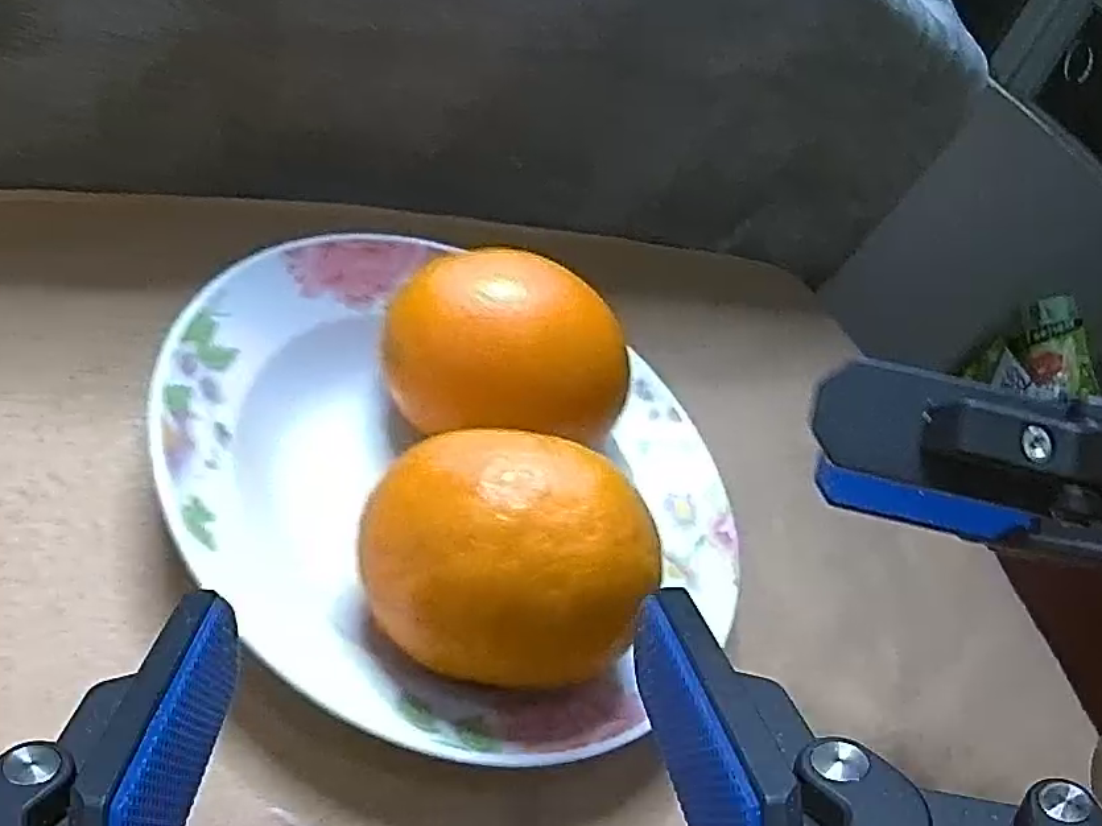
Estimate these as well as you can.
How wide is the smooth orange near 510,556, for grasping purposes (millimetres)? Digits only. 67
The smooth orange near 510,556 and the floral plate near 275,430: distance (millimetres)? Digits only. 95
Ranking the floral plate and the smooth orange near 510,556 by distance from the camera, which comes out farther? floral plate
